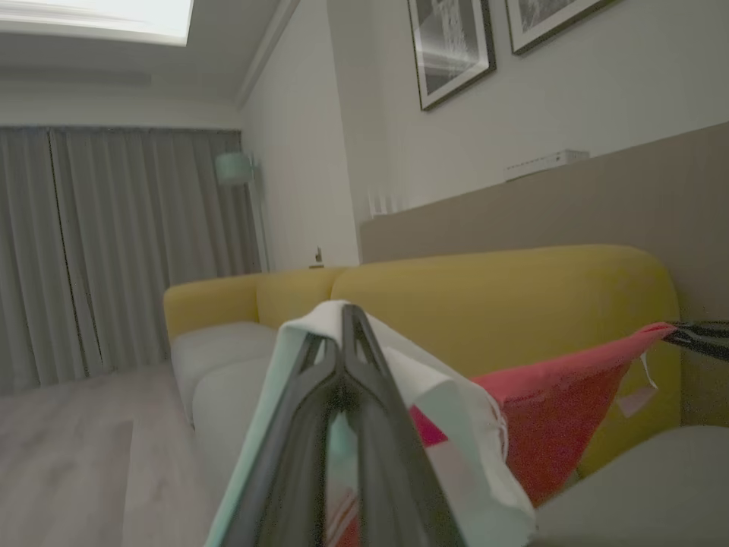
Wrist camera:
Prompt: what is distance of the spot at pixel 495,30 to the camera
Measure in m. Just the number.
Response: 1.44

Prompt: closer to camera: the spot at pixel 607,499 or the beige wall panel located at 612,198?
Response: spot at pixel 607,499

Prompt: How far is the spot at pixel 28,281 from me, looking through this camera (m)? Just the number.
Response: 2.65

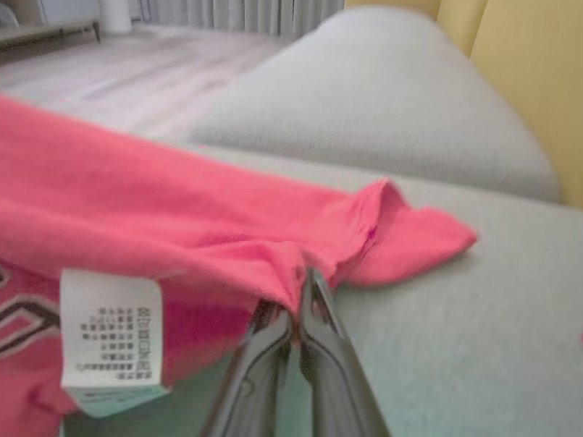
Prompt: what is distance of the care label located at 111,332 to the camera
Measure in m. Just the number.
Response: 0.09

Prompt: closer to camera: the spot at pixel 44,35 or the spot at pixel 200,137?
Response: spot at pixel 200,137

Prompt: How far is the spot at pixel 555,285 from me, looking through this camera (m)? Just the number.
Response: 0.21

